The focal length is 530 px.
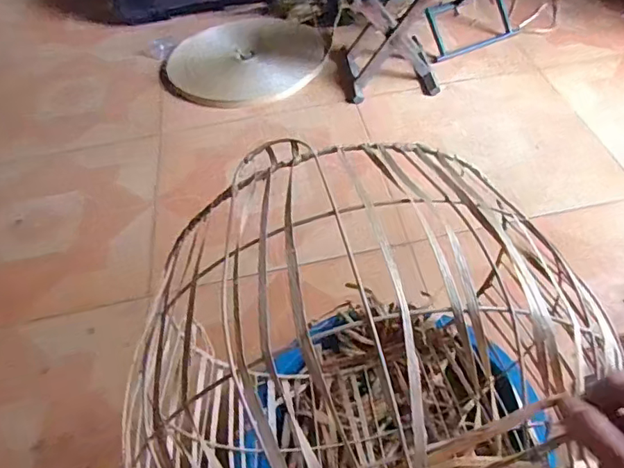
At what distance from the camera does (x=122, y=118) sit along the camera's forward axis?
1642 millimetres

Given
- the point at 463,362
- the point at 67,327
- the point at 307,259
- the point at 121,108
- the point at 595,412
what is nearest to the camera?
the point at 595,412

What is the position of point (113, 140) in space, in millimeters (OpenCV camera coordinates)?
(-573, -274, 1572)

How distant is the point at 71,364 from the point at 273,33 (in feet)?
4.096

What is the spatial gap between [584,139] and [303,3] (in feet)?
3.405

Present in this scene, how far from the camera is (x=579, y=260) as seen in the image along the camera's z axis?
45.22 inches

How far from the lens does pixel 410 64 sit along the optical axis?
1.560 meters

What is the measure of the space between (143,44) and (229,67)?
0.352 m

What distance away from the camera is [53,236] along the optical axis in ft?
4.370

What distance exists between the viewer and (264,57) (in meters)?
1.768

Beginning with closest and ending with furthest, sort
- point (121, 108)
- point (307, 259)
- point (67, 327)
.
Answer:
point (67, 327) < point (307, 259) < point (121, 108)

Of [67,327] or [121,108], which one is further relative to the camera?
[121,108]

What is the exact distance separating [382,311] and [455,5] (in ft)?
4.558

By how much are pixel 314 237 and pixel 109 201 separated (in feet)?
1.767

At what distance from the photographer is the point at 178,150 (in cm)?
150.5

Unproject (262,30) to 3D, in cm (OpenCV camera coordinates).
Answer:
(-16.7, -70.8, 183.0)

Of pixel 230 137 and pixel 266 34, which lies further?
pixel 266 34

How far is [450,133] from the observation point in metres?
1.460

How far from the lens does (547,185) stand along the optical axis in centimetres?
130.7

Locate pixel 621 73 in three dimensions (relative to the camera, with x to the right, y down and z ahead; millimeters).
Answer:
(926, -479, 1496)

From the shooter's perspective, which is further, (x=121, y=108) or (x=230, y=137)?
(x=121, y=108)

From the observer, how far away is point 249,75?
1678 mm

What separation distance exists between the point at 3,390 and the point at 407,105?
3.940 feet
